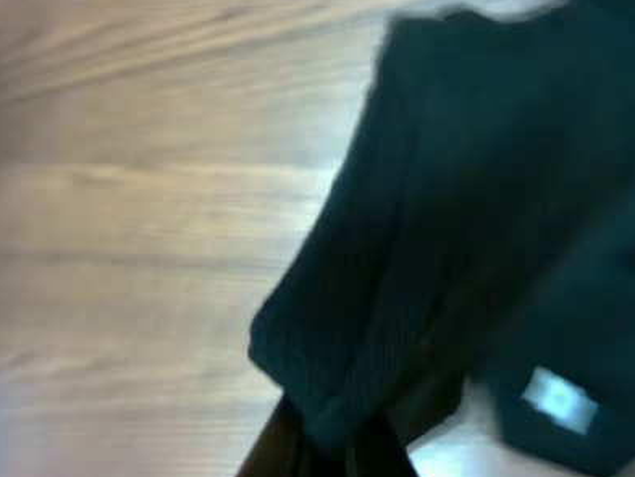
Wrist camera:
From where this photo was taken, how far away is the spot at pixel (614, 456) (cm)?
33.4
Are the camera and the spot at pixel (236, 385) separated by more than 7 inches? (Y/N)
Y
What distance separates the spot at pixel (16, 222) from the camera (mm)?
462
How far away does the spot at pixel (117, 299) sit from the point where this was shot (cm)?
44.0
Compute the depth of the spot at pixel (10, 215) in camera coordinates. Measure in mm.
463
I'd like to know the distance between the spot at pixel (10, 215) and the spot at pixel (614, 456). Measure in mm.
504
